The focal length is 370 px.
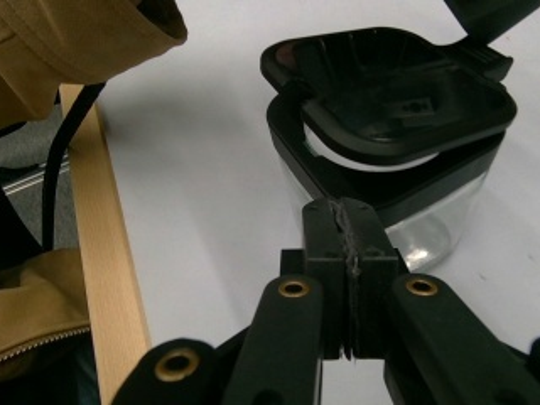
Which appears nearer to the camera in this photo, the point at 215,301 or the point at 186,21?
the point at 215,301

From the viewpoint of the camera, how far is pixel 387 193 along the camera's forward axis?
11.3cm

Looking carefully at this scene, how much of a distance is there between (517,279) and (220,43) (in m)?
0.306

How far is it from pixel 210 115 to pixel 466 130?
0.206 metres

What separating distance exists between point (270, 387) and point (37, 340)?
22.0cm

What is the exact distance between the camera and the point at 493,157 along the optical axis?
123 mm

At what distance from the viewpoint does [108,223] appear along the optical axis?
0.252 metres

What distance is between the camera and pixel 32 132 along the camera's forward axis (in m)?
1.382

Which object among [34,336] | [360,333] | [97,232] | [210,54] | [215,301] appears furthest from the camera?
[210,54]

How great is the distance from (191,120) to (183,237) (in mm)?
105

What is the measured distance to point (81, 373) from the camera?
0.748 ft

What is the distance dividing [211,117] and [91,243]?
12.1cm

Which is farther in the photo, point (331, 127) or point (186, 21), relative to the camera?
point (186, 21)

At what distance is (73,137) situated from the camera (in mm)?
310

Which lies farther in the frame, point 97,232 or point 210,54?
point 210,54

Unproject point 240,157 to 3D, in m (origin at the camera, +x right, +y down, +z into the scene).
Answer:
(-0.019, -0.030, 0.252)

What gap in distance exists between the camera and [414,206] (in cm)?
11.8

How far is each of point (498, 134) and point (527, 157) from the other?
0.115 meters

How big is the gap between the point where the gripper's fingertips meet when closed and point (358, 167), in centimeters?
2.4

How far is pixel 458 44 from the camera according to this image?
0.147 metres

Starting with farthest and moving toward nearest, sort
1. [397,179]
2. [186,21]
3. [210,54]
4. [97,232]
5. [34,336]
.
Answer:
[186,21] > [210,54] > [97,232] > [34,336] > [397,179]

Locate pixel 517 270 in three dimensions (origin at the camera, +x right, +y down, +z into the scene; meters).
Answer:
(0.123, 0.034, 0.171)

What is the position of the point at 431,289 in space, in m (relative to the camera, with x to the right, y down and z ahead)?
(0.029, 0.016, 0.064)

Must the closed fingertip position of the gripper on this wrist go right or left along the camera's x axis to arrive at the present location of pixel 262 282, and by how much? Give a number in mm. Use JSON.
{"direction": "left", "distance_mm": 23}

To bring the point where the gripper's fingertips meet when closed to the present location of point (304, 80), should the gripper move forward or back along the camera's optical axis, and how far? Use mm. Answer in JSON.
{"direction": "forward", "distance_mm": 38}

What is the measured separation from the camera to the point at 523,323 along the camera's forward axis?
0.156 meters

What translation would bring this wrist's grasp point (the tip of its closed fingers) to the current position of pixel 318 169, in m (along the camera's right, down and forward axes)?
(-0.002, -0.018, 0.014)
